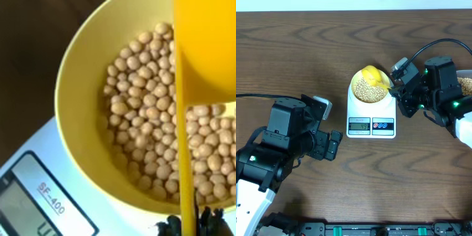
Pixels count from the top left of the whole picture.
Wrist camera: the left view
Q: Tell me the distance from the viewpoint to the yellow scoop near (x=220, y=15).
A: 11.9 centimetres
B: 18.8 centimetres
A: A
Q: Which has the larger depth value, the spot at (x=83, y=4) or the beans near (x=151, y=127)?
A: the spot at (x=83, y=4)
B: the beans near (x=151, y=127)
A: A
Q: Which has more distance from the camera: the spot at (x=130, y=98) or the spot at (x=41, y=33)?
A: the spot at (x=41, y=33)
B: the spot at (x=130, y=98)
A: A
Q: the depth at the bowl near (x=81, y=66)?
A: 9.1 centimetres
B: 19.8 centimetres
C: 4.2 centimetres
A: B
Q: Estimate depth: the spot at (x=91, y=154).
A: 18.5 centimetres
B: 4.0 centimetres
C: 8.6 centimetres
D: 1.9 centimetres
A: A
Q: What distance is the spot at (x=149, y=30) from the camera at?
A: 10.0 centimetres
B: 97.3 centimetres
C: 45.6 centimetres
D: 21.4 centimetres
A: D
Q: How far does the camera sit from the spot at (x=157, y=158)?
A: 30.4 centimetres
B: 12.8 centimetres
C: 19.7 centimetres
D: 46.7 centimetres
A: C
